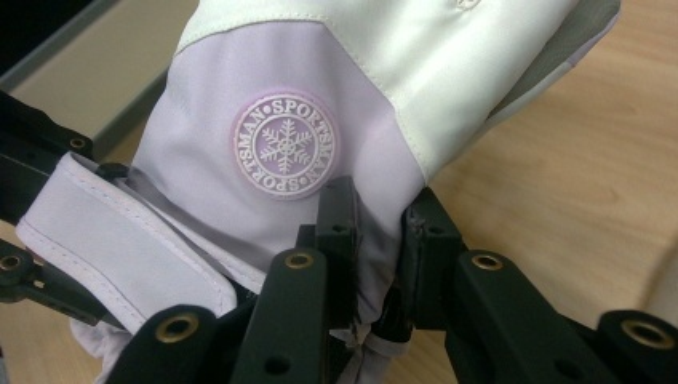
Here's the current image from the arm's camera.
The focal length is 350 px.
Looking at the picture, what's the actual width of the round snowflake badge?
a: 1.4 centimeters
b: 2.7 centimeters
b: 2.7 centimeters
At what distance from the camera does the round snowflake badge appear?
a: 18.0 centimeters
b: 9.3 centimeters
b: 9.3 centimeters
